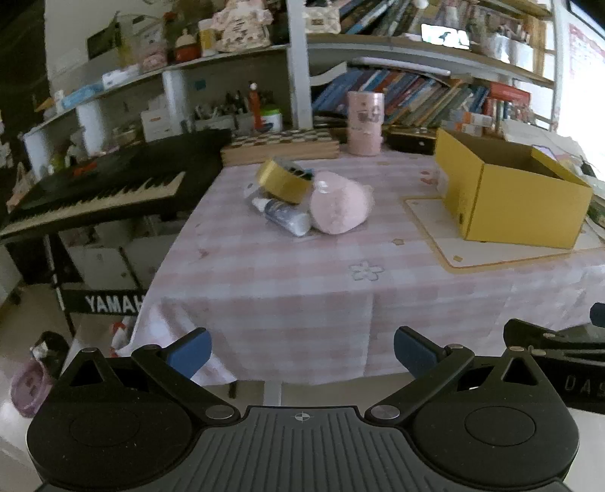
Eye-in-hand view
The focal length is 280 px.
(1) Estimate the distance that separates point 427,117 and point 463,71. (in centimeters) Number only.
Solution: 29
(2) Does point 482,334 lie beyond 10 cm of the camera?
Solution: Yep
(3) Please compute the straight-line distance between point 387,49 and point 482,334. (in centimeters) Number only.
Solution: 84
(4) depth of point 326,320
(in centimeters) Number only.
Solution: 32
